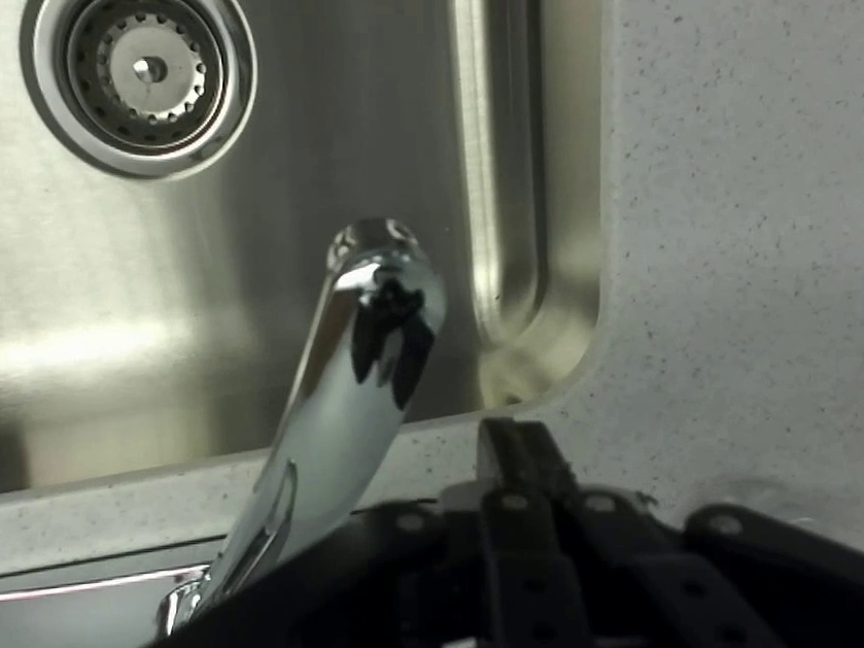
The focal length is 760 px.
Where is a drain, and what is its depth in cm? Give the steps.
Pixel: (141, 63)
Opposite edges: (31, 88), (252, 88)
Span in pixels = 252 - 31 = 221 px
Actual span ≈ 11.8 cm
Distance from the camera = focal length · actual span / span in pixels = 760 · 11.8 / 221 = 40.6 cm
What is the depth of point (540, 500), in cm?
12.9
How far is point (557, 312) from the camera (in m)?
0.42
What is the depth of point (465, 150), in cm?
42.9
